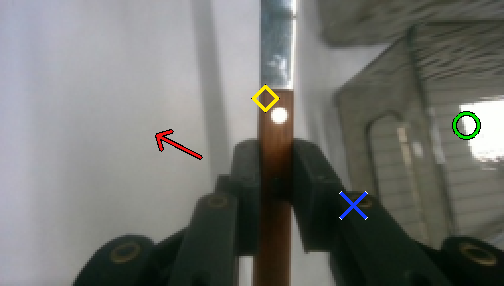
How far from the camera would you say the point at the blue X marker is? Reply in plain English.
Its depth is about 6.5 centimeters.
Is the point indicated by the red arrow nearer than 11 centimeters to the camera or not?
nope
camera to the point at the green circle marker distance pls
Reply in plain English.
Estimated at 19.6 centimeters.
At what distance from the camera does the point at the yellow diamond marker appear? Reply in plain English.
8.5 centimeters or so.
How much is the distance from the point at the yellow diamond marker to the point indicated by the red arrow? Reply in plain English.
It's about 10.4 centimeters.
